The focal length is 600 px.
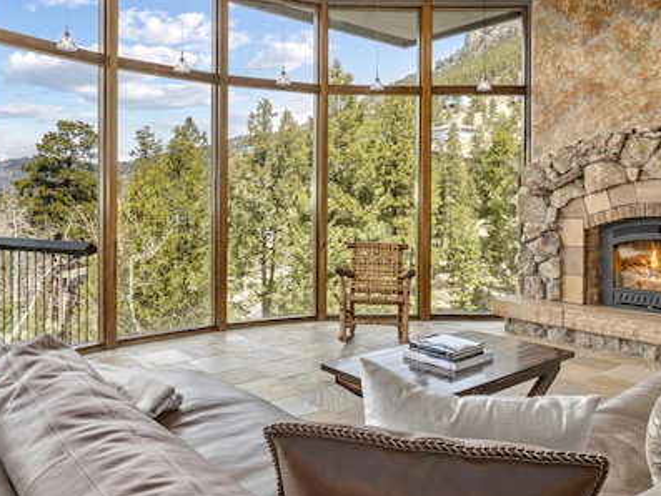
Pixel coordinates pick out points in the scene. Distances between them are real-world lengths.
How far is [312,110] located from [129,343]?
9.04ft

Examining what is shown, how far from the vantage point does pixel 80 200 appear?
4.42 meters

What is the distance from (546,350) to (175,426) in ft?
7.10

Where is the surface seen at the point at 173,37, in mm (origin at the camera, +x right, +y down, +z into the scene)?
(-1337, -1798, 4957)

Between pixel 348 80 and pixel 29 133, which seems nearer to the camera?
pixel 29 133

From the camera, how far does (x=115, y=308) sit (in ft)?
15.3

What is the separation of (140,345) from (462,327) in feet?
9.54

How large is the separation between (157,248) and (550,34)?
3.99 m

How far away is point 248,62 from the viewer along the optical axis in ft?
17.8

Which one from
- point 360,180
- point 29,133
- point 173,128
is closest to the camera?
point 29,133

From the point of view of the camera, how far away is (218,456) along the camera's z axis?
158cm

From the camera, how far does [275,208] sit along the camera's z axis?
5661 mm

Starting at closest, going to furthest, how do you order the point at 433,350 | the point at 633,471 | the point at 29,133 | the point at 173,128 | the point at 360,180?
the point at 633,471
the point at 433,350
the point at 29,133
the point at 173,128
the point at 360,180

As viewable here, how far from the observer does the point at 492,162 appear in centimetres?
596

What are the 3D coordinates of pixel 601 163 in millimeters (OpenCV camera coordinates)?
(2309, -726, 5195)

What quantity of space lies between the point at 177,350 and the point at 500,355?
8.46 ft

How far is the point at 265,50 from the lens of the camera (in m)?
5.52

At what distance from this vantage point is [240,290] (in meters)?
5.54

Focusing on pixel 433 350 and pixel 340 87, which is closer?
pixel 433 350

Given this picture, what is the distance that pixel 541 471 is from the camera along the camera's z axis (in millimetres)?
810

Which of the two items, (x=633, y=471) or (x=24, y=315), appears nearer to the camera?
(x=633, y=471)

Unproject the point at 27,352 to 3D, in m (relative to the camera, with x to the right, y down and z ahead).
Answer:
(-0.77, 0.26, 1.49)

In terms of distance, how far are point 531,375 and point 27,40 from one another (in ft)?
12.6
